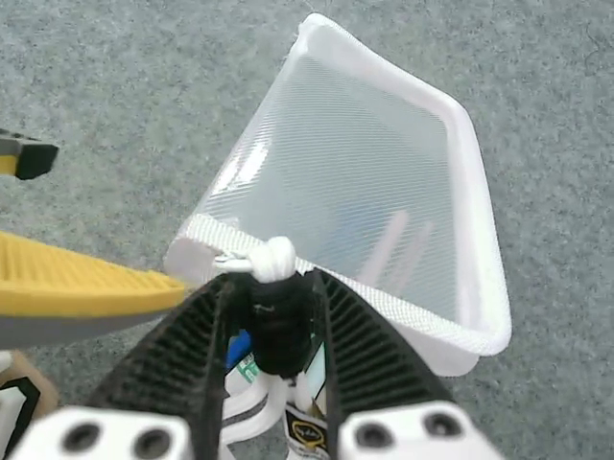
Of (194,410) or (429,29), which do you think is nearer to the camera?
(194,410)

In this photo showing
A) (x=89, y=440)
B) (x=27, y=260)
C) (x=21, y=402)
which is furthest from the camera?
(x=21, y=402)

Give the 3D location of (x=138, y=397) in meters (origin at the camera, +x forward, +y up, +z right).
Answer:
(0.082, -0.033, -0.031)

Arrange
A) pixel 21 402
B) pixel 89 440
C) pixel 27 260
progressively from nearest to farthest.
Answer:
1. pixel 89 440
2. pixel 27 260
3. pixel 21 402

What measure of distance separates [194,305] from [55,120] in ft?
0.76

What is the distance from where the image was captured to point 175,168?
10.93 inches

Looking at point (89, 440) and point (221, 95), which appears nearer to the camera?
point (89, 440)

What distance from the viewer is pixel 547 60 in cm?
30.6

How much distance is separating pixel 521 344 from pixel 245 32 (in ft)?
0.88

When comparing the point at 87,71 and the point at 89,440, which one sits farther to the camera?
the point at 87,71

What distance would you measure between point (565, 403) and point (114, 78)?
0.35m

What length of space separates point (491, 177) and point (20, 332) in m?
0.27

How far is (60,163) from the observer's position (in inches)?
10.82

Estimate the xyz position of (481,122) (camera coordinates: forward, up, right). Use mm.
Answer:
(294, 69, 121)

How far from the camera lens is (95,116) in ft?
0.92

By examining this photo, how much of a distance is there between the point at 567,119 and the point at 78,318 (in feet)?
1.04

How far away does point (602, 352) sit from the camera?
0.27 m

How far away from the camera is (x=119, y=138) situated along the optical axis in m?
0.28

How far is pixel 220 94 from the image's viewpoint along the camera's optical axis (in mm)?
289

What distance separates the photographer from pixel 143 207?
27.2 cm

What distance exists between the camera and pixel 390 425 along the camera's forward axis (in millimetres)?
75

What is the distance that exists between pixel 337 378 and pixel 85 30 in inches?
11.84

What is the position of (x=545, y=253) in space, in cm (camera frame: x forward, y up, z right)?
(27.8, -1.9, 15.5)
